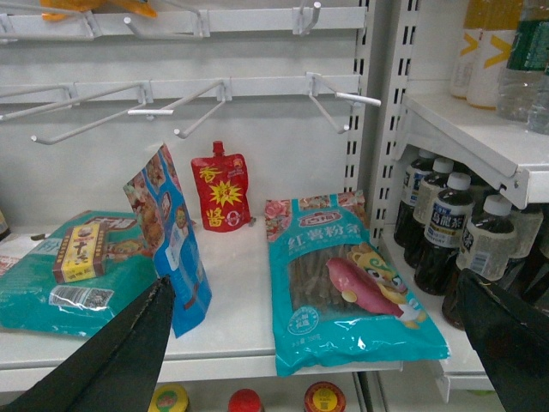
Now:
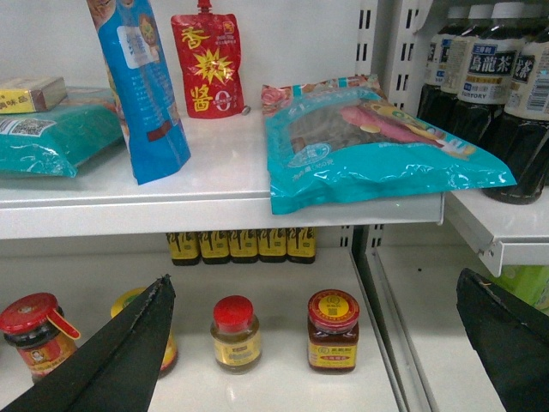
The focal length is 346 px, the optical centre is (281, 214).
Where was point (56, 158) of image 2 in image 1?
hidden
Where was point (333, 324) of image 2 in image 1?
out of view
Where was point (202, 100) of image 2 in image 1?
[216, 219]
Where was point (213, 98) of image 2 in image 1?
[225, 217]
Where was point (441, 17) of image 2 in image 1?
[414, 151]
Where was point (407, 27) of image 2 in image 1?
[387, 153]
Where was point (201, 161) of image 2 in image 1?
[220, 304]
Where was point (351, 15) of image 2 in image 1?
[340, 145]
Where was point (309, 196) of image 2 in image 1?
[303, 364]
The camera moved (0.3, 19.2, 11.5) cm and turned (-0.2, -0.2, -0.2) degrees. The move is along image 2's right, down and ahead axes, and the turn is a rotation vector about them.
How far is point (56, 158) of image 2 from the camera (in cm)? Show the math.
Match in image 1: hidden, so can't triangulate
Depth ≈ 31.7 cm
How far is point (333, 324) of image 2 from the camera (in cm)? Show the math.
Match in image 1: out of view, so can't triangulate
Depth ≈ 45.2 cm
